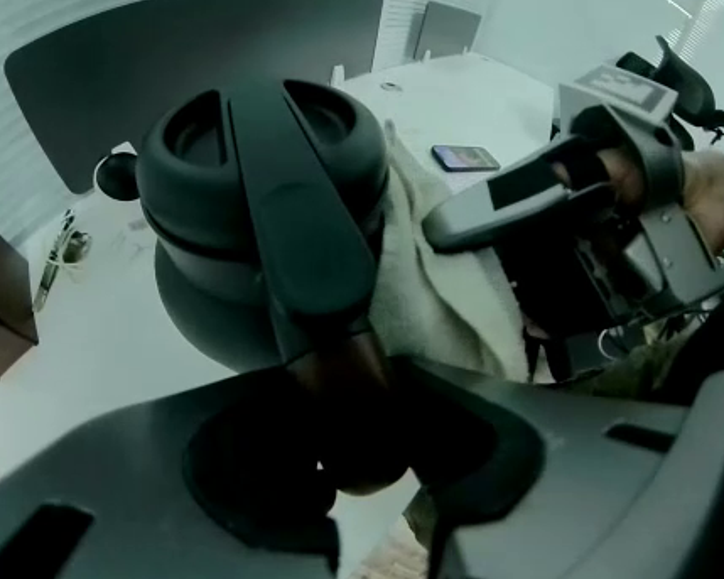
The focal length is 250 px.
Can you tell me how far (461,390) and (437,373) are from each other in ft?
0.04

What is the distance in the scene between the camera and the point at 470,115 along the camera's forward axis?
1.888 feet

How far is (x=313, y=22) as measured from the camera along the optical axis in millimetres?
348

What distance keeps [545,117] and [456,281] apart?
1.13 m

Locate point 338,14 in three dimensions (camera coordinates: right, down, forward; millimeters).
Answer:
(-53, -617, 368)

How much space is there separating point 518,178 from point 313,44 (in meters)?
0.59

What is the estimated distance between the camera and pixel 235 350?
0.10 meters

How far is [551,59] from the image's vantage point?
39.67 inches

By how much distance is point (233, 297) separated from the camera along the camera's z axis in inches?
3.24

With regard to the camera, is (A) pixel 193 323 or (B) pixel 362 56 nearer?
(A) pixel 193 323

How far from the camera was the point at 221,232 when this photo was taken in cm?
5.8

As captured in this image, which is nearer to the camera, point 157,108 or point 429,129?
point 157,108

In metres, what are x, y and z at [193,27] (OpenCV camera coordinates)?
(-0.261, -0.379, 0.210)

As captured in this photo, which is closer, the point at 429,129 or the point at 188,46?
the point at 188,46

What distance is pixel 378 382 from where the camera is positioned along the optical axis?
0.08 meters

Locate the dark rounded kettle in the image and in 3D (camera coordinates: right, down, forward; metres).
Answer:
[203,284], at (-0.054, 0.000, 0.080)

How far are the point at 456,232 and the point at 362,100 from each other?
0.59 m

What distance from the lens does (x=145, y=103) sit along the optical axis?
0.25 meters
